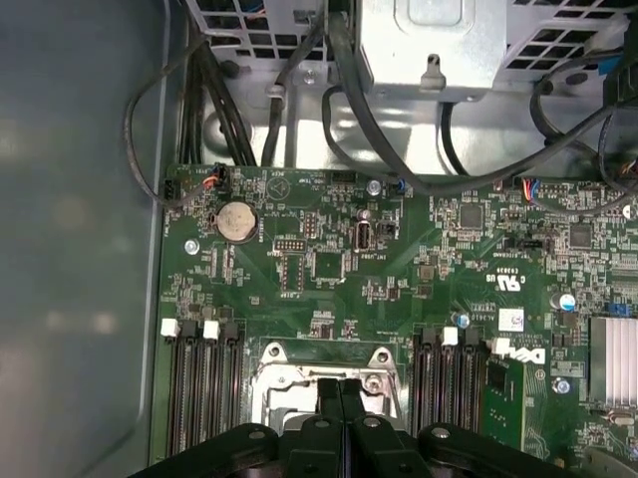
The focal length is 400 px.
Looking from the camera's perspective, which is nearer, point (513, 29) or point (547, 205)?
point (513, 29)

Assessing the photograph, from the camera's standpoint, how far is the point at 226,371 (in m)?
0.202

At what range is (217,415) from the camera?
0.201 meters

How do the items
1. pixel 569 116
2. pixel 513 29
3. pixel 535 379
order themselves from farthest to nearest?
pixel 569 116, pixel 535 379, pixel 513 29

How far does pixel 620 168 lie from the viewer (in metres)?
0.207

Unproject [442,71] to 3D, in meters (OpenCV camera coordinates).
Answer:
(0.041, -0.056, 0.129)

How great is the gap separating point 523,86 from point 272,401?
22.5cm

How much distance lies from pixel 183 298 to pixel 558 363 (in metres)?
0.198

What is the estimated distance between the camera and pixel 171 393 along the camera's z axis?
201 mm

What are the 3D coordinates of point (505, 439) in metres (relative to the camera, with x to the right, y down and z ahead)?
(0.085, 0.089, 0.176)

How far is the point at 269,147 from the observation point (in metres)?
0.222

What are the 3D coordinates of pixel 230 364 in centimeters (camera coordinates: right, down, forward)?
(-4.4, 6.2, 20.2)

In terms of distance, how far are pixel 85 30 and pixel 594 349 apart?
0.264m

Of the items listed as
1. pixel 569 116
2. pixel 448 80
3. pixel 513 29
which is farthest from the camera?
pixel 569 116

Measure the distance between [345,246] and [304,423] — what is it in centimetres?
11.0

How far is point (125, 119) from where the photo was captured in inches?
6.63

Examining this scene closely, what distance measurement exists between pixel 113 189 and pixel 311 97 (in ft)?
0.393

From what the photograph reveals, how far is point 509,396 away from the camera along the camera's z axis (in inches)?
6.93

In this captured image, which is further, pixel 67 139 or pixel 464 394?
pixel 464 394

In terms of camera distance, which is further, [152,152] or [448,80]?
[152,152]

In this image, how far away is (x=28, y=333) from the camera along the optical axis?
0.116 metres

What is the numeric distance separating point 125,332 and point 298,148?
130 mm

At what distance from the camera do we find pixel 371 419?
4.50 inches
